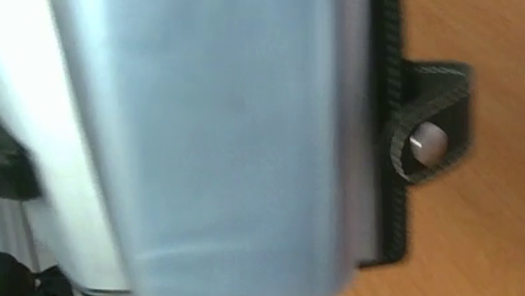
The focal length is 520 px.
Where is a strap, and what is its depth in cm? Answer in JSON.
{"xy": [431, 129], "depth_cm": 13.2}
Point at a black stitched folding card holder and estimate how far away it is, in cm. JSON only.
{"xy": [184, 80], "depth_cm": 12.0}
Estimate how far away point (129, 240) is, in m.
0.134
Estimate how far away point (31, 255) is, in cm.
63.7
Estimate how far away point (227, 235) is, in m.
0.133
